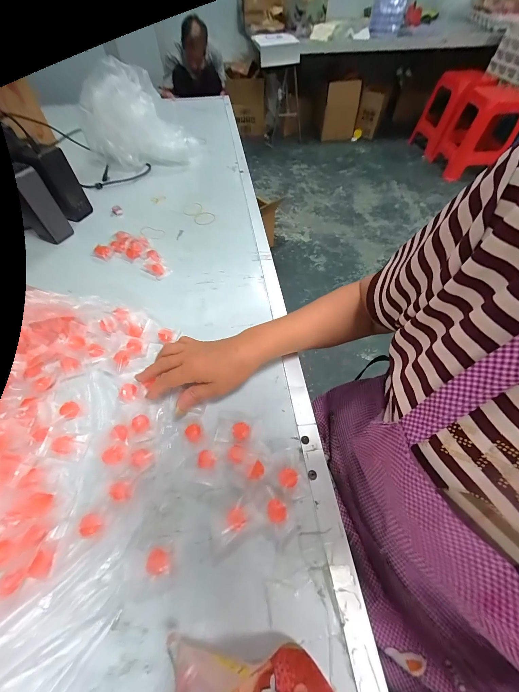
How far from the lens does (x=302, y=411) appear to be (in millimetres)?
363

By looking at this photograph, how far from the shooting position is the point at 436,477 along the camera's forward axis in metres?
0.20

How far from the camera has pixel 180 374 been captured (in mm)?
321

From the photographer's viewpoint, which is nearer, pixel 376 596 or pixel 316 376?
pixel 376 596

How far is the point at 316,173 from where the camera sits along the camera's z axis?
2.44 meters

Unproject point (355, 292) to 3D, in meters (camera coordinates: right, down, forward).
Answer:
(0.134, -0.074, 0.370)

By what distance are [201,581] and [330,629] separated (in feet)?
0.40

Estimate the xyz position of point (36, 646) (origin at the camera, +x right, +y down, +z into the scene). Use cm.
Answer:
(-18.1, 24.3, 21.5)

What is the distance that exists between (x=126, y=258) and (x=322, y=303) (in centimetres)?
39.6

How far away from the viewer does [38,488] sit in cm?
28.7

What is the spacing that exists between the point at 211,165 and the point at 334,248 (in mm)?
1057

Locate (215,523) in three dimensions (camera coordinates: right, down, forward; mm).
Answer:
(-46, 185, 277)

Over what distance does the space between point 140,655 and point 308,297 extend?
1.24 meters

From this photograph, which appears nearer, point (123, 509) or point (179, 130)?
point (123, 509)

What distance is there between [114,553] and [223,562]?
0.349ft

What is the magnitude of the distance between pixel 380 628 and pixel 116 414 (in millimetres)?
384

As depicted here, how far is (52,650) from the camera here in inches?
8.53

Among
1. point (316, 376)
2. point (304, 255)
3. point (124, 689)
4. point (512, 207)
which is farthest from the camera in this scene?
point (304, 255)

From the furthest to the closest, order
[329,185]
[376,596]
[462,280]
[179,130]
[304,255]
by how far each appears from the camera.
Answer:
1. [329,185]
2. [304,255]
3. [179,130]
4. [376,596]
5. [462,280]

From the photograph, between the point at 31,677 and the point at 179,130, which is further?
the point at 179,130

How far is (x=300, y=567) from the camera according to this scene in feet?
0.84

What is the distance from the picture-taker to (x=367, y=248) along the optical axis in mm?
1621

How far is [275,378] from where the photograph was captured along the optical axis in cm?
37.5
